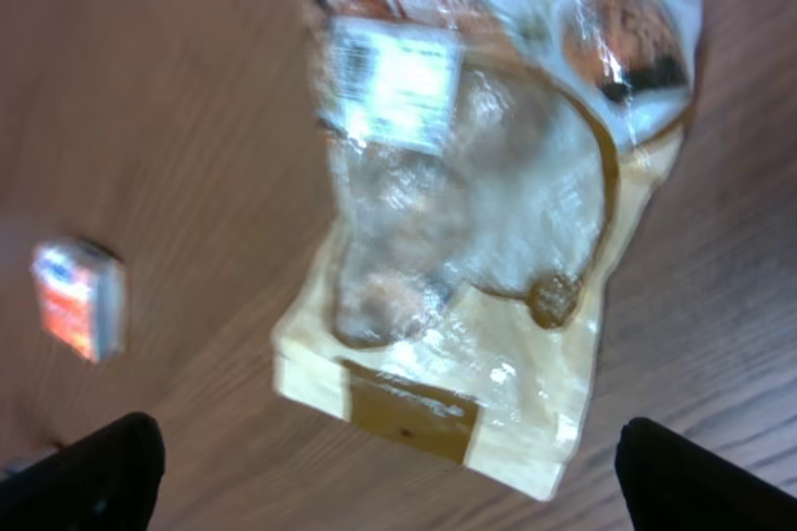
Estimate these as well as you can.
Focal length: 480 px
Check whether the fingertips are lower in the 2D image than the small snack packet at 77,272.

yes

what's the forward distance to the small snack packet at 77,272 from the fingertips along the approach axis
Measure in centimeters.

20.7

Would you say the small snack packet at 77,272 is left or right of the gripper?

left

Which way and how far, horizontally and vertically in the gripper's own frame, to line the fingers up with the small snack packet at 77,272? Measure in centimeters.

left 20.8 and down 6.3

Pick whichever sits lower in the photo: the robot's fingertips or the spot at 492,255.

the robot's fingertips

